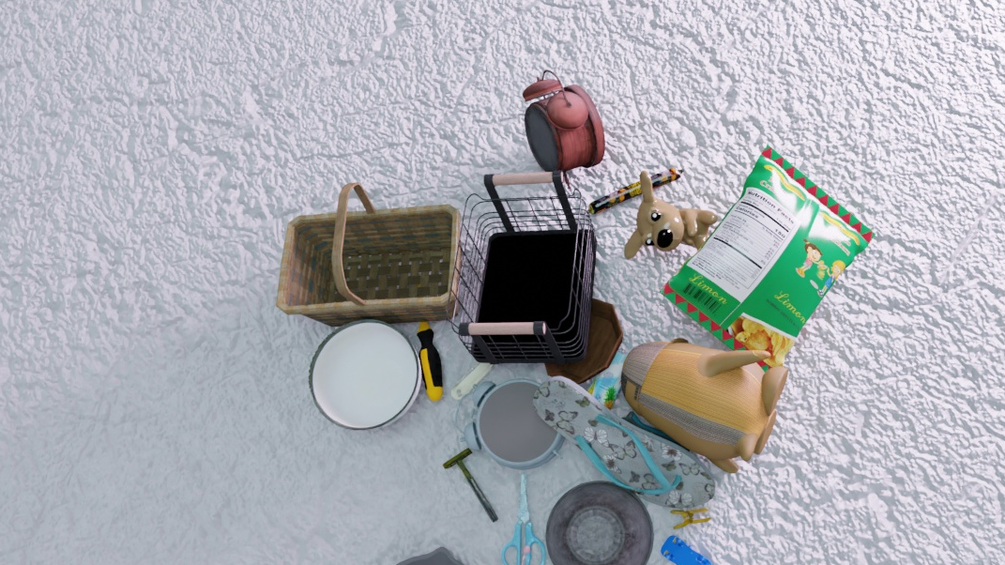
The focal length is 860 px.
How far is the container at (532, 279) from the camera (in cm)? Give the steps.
Opposite edges: (523, 173), (523, 362)
True size ≈ 25.3 cm
Apparent size = 362 − 173 = 189 px
Depth = focal length × true size / apparent size = 860 × 25.3 / 189 = 115.1 cm
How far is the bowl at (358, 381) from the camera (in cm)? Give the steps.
Opposite edges: (309, 376), (421, 376)
True size ≈ 15.6 cm
Apparent size = 421 − 309 = 112 px
Depth = focal length × true size / apparent size = 860 × 15.6 / 112 = 119.8 cm
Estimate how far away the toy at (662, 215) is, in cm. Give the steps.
Opposite edges: (637, 217), (717, 217)
True size ≈ 11.2 cm
Apparent size = 717 − 637 = 80 px
Depth = focal length × true size / apparent size = 860 × 11.2 / 80 = 120.4 cm
